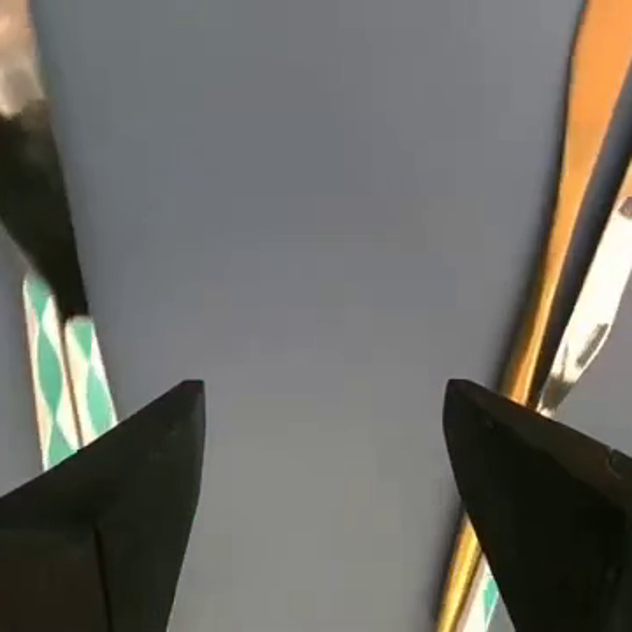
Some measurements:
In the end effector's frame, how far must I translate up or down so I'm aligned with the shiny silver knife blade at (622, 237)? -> up by 20 mm
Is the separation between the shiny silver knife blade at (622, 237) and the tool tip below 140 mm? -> yes
